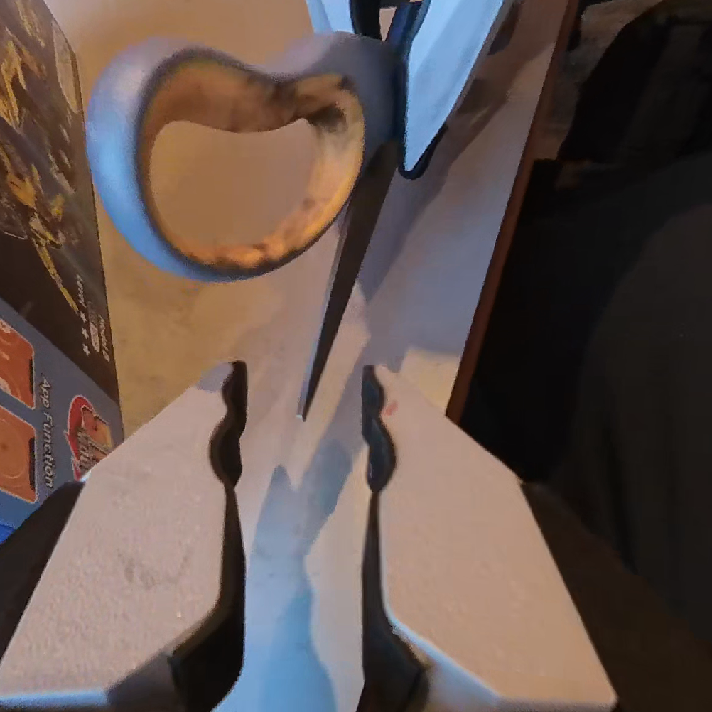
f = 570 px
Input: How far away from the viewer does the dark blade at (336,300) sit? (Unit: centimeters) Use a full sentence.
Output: The distance between the lens and the dark blade at (336,300) is 15.9 cm.
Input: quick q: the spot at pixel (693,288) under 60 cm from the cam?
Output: Yes.
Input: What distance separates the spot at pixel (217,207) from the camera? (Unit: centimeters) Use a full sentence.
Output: The estimated depth of the spot at pixel (217,207) from the camera is 25.5 cm.
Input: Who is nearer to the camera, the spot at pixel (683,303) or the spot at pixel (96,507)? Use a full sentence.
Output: Checking the spot at pixel (683,303) against the spot at pixel (96,507), the one with less depth is the spot at pixel (96,507).
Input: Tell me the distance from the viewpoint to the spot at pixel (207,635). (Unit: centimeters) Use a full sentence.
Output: The spot at pixel (207,635) is at a depth of 6.5 cm.
